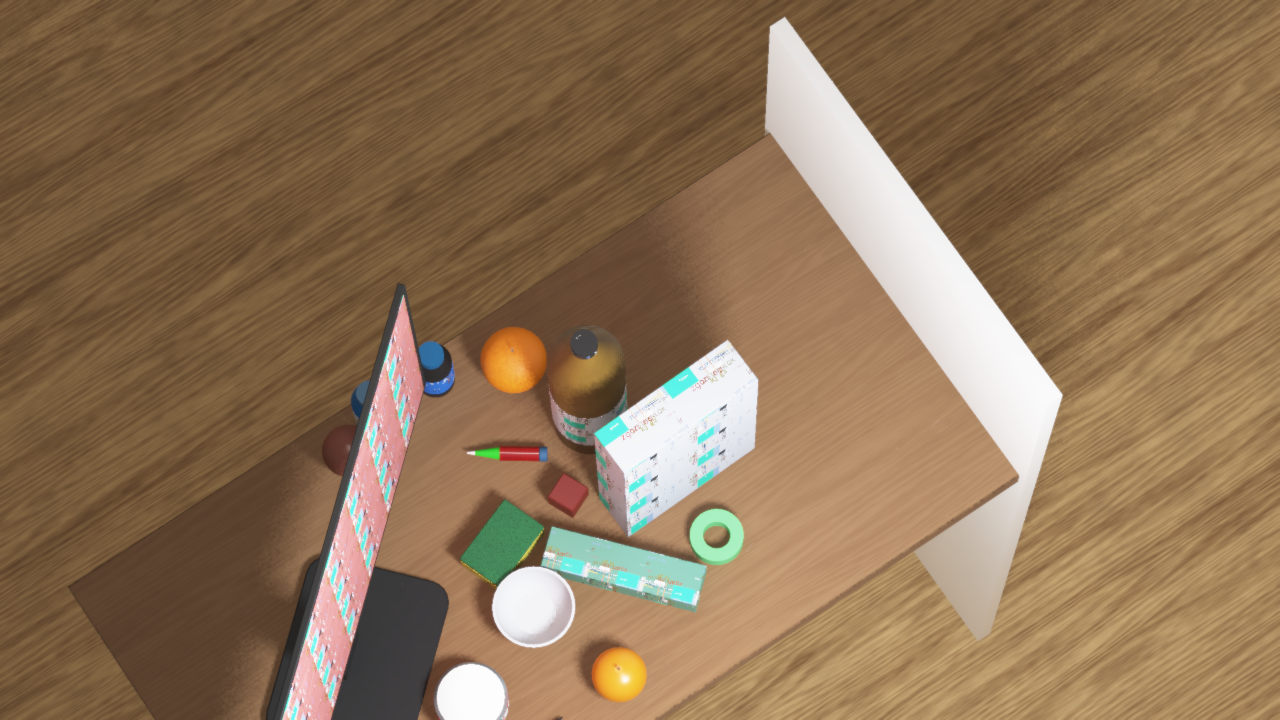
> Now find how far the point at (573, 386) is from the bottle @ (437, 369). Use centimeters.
It comes to 24cm.
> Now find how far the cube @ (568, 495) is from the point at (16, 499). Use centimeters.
It comes to 120cm.
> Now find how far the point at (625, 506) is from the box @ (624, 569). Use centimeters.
It comes to 11cm.
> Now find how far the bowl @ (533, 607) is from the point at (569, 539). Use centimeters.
It comes to 9cm.
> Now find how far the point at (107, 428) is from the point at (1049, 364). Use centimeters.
It comes to 130cm.
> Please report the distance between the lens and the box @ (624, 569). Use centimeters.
The box @ (624, 569) sits about 497cm away.
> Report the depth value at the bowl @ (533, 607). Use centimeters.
Close to 500cm.
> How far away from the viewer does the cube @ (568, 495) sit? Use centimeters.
Maybe 500cm.
